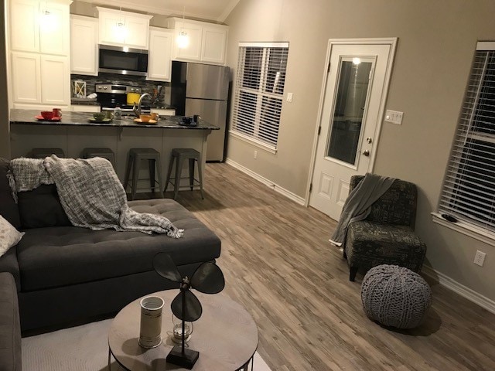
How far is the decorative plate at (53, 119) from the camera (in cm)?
432.8
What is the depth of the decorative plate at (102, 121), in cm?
455.5
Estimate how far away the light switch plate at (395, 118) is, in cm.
406.6
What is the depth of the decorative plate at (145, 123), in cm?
479.7
